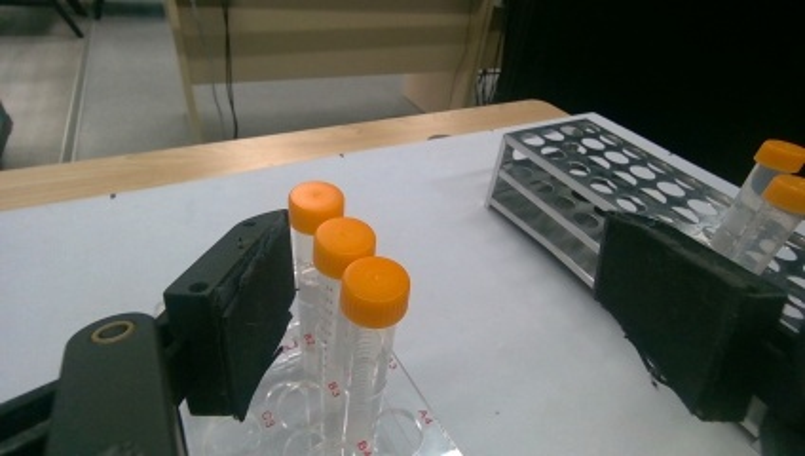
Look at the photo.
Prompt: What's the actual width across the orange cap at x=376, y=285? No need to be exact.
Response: 2 cm

